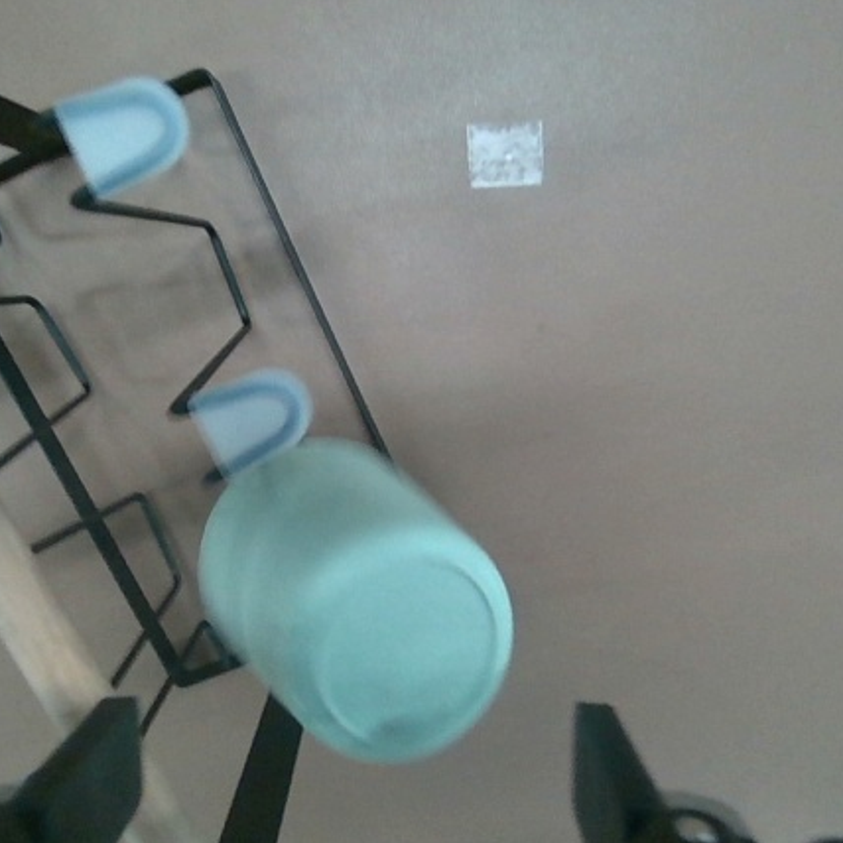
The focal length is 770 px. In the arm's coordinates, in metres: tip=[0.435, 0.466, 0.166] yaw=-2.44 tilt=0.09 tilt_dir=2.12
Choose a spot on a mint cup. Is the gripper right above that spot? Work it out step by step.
Mint cup: pixel (355, 603)
Where the gripper would land: (368, 691)
Gap right in the image ≈ -0.002 m
Gap up in the image ≈ 0.020 m
Image right, in the arm's axes = (cos(yaw), sin(yaw)) = (cos(-2.44), sin(-2.44)) = (-0.764, -0.645)
Image up, in the arm's axes = (-sin(yaw), cos(yaw)) = (0.645, -0.764)
Move = gap right × image right + gap up × image up = -0.002 × (-0.764, -0.645) + 0.020 × (0.645, -0.764) = (0.014, -0.014) m
Goal = tip + move = (0.435, 0.466) + (0.014, -0.014) = (0.449, 0.452) m
Length of the move = √(0.014² + (-0.014)²) = 0.01980 m
Lined up (within 0.02 m)? 0.01980 < 0.02, so yes
